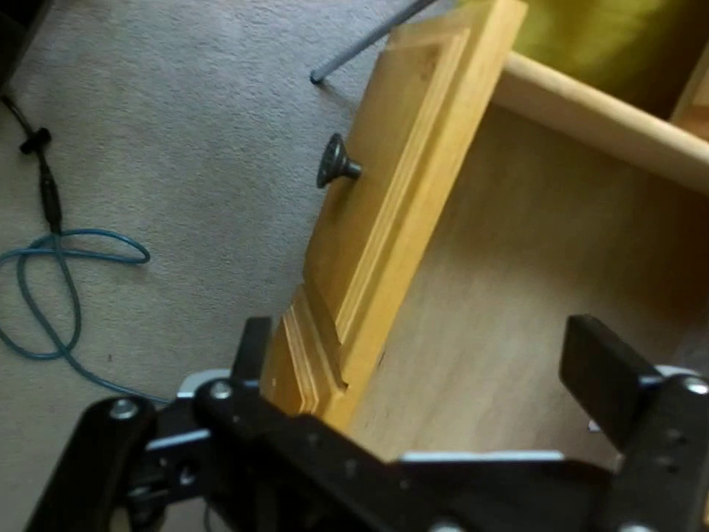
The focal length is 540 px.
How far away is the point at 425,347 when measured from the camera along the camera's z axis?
40.7 cm

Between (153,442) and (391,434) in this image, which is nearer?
(153,442)

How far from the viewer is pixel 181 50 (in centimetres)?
80.6

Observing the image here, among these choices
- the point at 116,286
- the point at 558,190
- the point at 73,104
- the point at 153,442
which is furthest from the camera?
the point at 116,286

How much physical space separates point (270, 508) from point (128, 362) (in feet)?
3.157

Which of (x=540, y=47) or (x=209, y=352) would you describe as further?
(x=209, y=352)

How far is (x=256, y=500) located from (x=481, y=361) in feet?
1.140

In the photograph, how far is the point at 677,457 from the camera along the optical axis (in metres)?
0.090

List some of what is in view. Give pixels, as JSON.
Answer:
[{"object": "cable", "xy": [66, 295]}]

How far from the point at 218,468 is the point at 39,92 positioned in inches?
33.81

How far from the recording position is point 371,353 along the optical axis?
0.254 metres

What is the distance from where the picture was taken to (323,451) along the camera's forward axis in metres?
0.089

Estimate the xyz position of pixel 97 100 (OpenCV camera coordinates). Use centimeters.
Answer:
(-39.1, -25.3, 80.4)

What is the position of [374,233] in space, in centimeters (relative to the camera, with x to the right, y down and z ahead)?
(0.9, -1.5, 25.3)

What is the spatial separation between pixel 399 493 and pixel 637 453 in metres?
0.042

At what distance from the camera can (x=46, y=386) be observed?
0.951 metres

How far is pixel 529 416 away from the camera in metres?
0.450

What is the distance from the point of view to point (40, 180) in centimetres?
82.8
